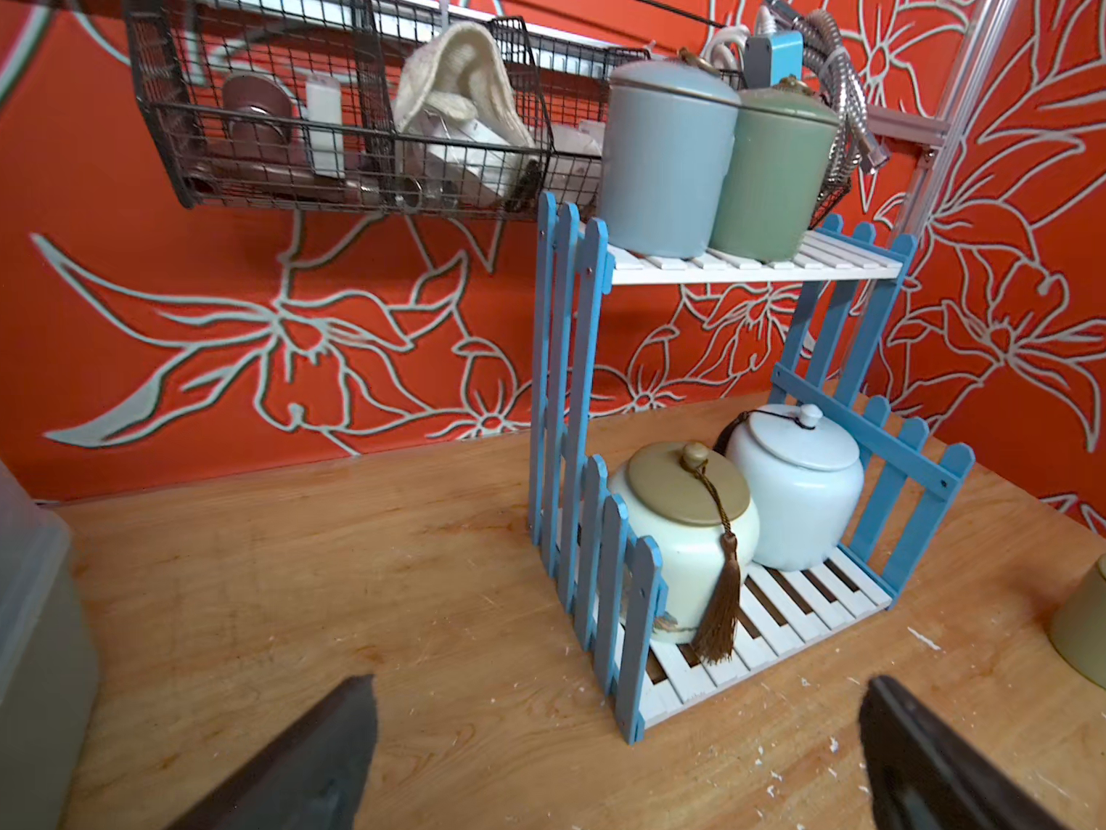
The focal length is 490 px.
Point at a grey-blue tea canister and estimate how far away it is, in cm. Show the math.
Position in the image: (670, 134)
Edge pixels: (603, 152), (728, 165)
Size in the image = sqrt((728 - 603)^2 + (165 - 152)^2) = 126 px
Actual size: about 7.3 cm
Distance = focal length * actual size / size in the image = 490 * 7.3 / 126 = 28.4 cm
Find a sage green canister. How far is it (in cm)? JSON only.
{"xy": [786, 125], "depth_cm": 29.1}
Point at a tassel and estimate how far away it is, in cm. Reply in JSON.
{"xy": [713, 643], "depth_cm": 35.8}
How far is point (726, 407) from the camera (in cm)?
75.9
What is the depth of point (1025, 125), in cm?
68.9
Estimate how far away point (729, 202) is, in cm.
32.0
